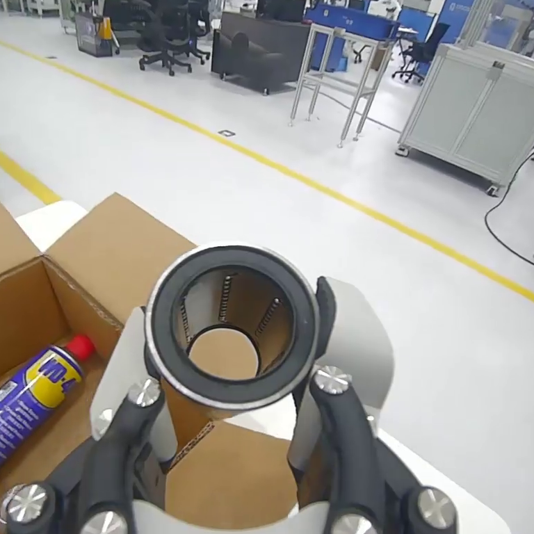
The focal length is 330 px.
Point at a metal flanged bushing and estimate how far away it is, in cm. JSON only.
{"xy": [243, 288], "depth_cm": 11.6}
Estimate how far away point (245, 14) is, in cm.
327.8
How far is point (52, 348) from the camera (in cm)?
41.9
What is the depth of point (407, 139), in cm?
278.5
